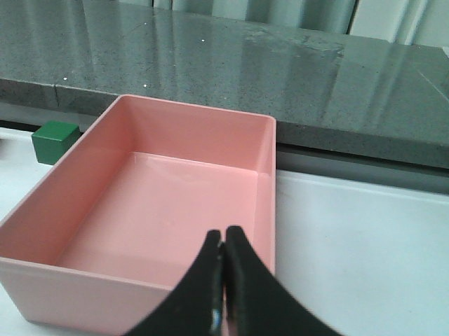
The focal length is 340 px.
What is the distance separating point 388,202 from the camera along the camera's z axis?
0.55m

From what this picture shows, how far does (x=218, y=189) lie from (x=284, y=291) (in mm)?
448

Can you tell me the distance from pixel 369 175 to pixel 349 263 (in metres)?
0.20

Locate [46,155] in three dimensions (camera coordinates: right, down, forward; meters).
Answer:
(-0.265, -0.007, 0.526)

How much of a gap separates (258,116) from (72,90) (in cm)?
29.2

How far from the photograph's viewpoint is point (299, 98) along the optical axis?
61.5 centimetres

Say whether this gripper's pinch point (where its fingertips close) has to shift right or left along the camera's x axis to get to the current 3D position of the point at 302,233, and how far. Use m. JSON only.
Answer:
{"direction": "right", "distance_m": 0.107}

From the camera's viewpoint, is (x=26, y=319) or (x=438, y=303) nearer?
(x=26, y=319)

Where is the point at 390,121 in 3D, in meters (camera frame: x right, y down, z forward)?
(0.278, -0.064, 0.576)

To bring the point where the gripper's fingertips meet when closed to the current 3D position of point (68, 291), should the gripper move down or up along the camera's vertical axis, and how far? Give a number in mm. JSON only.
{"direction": "down", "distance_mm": 78}

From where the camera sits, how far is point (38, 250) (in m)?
0.35

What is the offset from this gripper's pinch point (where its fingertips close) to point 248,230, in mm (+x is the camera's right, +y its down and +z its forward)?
(31, 63, 345)

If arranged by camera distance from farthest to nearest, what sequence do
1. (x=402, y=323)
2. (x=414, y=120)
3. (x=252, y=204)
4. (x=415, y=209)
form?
(x=414, y=120) > (x=415, y=209) > (x=252, y=204) > (x=402, y=323)

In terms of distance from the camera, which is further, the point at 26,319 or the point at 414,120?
the point at 414,120

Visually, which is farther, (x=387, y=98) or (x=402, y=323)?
(x=387, y=98)

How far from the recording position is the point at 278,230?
47.3cm

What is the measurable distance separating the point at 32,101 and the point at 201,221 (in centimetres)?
34.7

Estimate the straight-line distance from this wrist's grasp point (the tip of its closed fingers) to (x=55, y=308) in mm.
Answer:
266

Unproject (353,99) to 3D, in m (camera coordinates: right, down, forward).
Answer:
(0.241, -0.112, 0.640)

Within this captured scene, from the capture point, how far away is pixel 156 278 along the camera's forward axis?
385 millimetres

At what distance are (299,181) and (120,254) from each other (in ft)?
1.00

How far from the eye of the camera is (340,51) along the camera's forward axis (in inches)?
35.16

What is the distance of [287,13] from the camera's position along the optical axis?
1.06m

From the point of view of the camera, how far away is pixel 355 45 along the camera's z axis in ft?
3.14

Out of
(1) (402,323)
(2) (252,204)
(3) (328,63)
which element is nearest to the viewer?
(1) (402,323)

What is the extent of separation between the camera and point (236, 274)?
8.4cm

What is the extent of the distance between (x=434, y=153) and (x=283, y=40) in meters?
0.52
